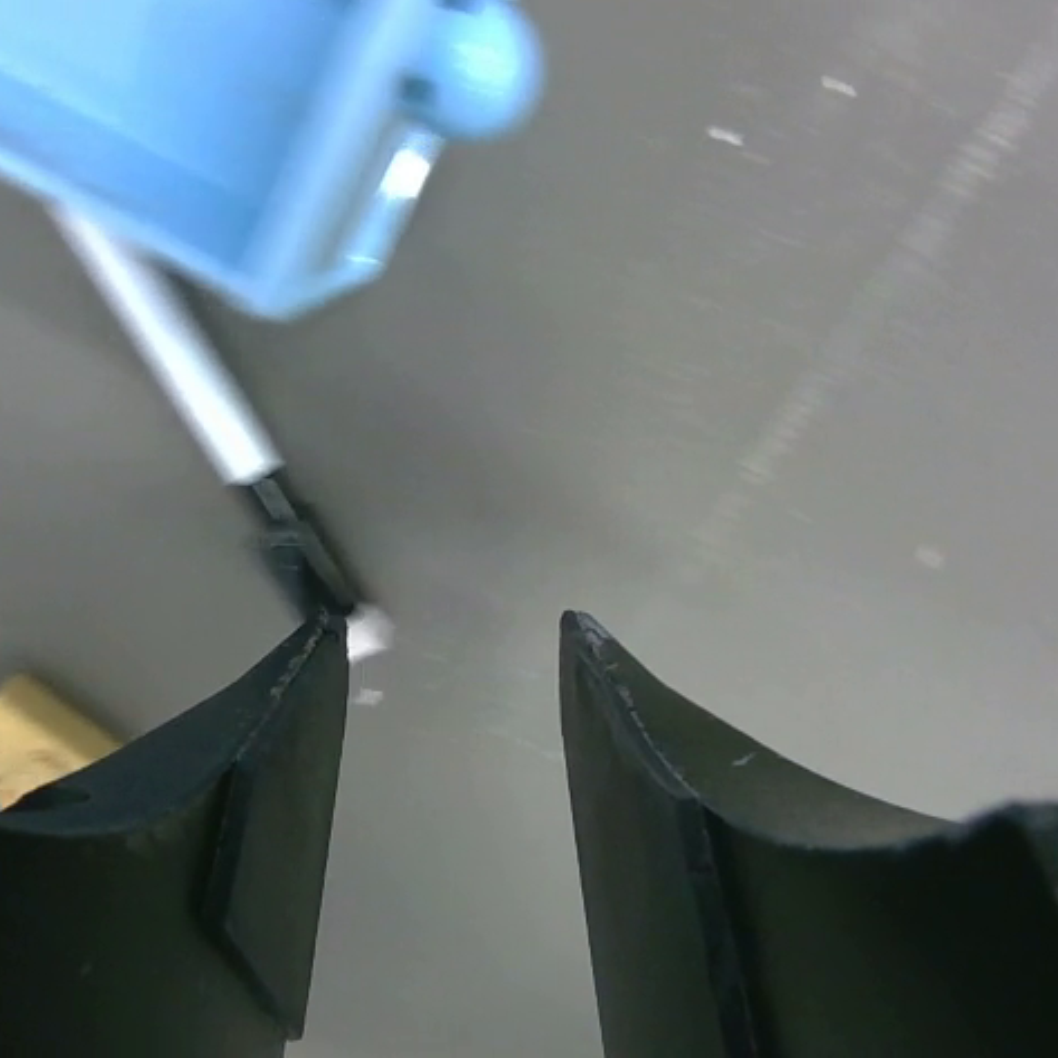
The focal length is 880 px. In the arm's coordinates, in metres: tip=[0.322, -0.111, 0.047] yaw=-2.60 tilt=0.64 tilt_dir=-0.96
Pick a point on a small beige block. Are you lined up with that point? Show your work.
Small beige block: pixel (21, 739)
Where the gripper would land, going straight down: (458, 580)
Gap right in the image ≈ -0.089 m
Gap up in the image ≈ -0.031 m
Image right, in the arm's axes = (cos(yaw), sin(yaw)) = (cos(-2.60), sin(-2.60)) = (-0.857, -0.516)
Image up, in the arm's axes = (-sin(yaw), cos(yaw)) = (0.516, -0.857)
Move = gap right × image right + gap up × image up = -0.089 × (-0.857, -0.516) + (-0.031) × (0.516, -0.857) = (0.060, 0.072) m
New position = tip + move = (0.322, -0.111) + (0.060, 0.072) = (0.382, -0.039) m
Length of the move = √(0.060² + 0.072²) = 0.094 m
Lined up (within 0.02 m)? 0.094 ≥ 0.02, so no
